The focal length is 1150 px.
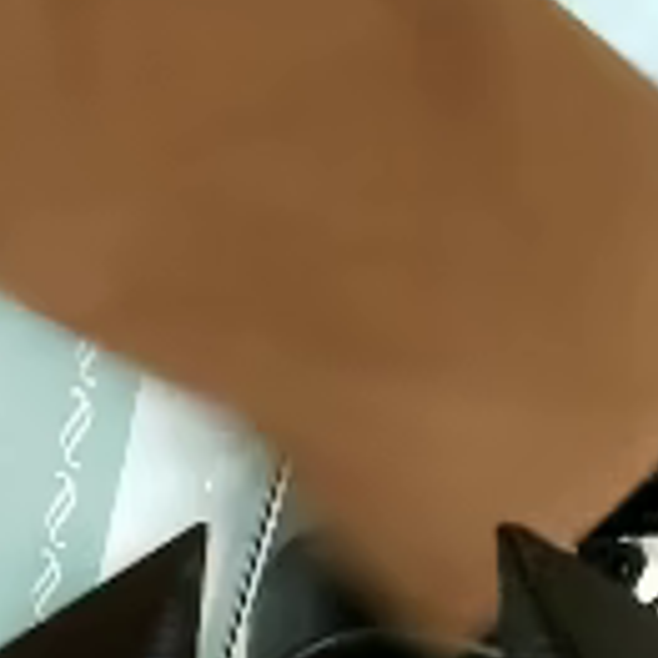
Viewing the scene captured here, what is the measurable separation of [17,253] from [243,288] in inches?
3.11

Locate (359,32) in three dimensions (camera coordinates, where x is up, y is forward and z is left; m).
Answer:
(0.096, 0.373, -0.010)

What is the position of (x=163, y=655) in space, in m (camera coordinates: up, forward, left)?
(-0.046, 0.163, 0.023)

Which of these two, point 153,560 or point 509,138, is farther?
point 509,138

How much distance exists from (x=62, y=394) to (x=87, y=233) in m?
0.08

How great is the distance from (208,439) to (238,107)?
13.6cm

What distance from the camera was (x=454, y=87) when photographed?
377mm

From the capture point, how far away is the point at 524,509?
42.6cm

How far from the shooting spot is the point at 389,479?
0.42 meters

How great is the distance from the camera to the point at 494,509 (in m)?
0.42

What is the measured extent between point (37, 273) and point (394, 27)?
0.487 feet

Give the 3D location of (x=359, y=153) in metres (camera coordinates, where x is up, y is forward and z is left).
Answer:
(0.059, 0.384, -0.010)

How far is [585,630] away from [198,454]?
313 mm

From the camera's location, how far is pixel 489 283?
39.8 centimetres

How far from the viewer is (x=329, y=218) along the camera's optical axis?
390 mm

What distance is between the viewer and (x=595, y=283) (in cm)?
39.7

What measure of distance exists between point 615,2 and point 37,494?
0.933 feet

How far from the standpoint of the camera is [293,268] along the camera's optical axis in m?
0.40

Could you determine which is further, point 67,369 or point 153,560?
point 67,369

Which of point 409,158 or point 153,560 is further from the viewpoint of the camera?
point 409,158

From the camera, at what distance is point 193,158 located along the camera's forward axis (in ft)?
1.27
